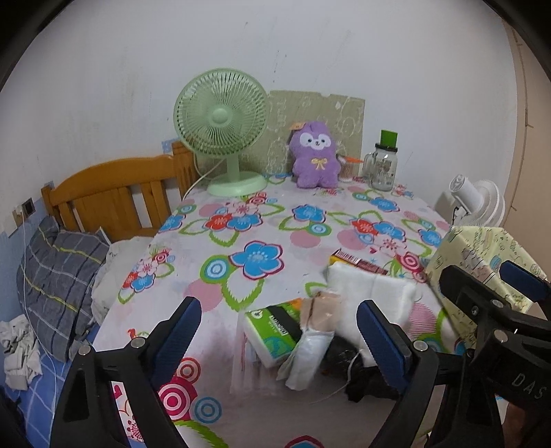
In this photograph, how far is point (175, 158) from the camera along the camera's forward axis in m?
0.588

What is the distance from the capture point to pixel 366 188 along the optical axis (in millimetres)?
593

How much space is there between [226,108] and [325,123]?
1.185 ft

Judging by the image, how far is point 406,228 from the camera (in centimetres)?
40.0

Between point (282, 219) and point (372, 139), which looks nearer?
point (282, 219)

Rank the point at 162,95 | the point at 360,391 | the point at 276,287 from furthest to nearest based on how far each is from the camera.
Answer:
the point at 162,95
the point at 276,287
the point at 360,391

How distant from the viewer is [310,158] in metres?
0.544

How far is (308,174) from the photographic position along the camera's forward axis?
55.2 centimetres

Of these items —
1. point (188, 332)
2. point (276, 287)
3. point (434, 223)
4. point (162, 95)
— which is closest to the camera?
point (188, 332)

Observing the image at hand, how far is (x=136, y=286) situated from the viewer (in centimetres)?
26.9

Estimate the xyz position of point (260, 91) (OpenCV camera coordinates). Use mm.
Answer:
(-38, -322, 376)

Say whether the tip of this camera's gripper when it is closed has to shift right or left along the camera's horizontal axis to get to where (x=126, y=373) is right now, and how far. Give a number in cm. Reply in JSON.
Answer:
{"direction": "left", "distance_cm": 5.0}

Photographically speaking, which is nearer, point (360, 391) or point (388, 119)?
point (360, 391)

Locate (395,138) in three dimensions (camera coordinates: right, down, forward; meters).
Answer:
(0.342, -0.298, 0.494)

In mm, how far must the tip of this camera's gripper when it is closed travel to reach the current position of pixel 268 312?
72

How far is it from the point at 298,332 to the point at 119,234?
2.967 feet

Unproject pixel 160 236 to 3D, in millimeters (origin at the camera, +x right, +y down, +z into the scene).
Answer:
(-236, -9, 380)

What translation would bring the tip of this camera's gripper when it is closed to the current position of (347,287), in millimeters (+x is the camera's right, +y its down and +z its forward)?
(59, 5, 39)

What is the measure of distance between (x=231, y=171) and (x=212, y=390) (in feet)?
1.706

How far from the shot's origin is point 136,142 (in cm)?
56.8

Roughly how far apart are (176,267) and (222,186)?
0.993 ft

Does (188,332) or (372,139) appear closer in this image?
(188,332)

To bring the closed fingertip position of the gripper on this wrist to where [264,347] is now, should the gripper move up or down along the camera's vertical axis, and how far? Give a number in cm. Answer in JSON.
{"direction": "down", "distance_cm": 5.5}

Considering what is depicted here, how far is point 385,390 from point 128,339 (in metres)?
0.284

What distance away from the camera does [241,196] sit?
53.1cm

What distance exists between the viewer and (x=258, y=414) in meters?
0.143

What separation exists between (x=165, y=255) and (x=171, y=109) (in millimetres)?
517
